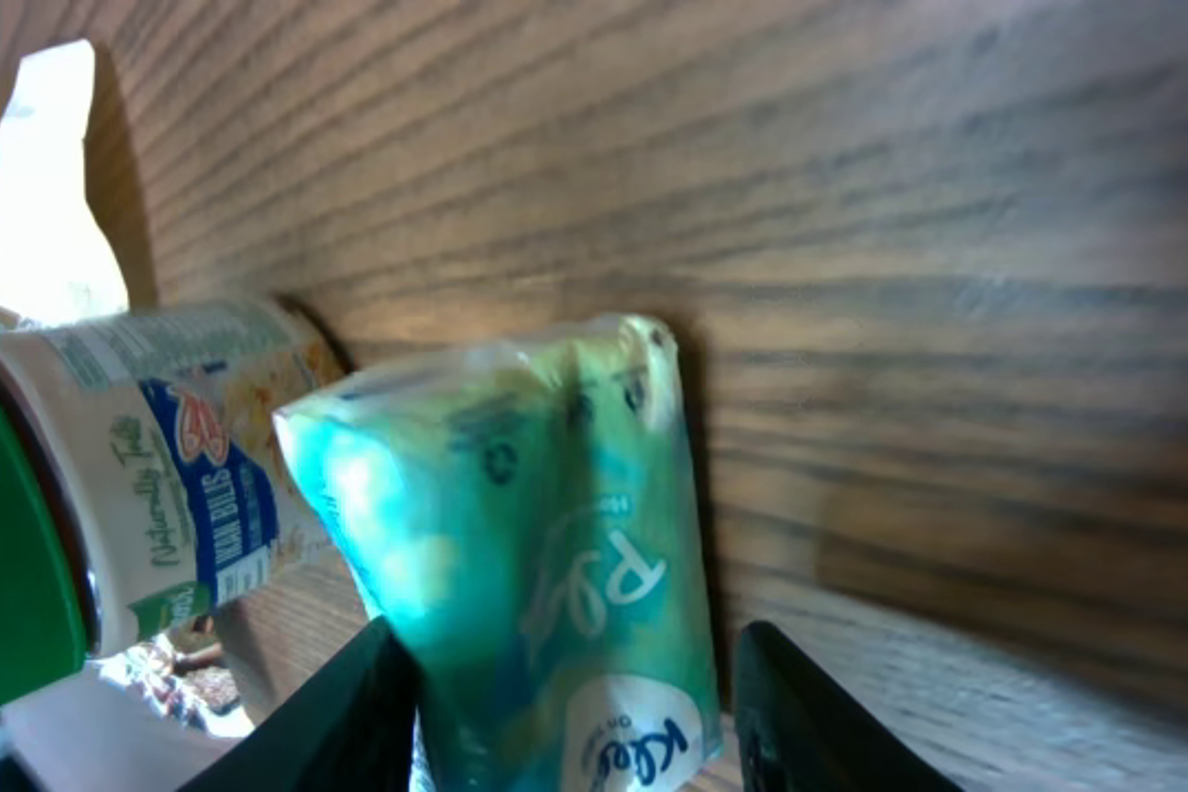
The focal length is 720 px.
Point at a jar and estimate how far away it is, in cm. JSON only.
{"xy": [108, 513], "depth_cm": 12.0}
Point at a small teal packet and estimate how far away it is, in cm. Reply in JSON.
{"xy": [491, 463], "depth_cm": 8.3}
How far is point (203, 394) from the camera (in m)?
0.135
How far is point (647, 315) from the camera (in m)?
0.109
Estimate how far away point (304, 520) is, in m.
0.151
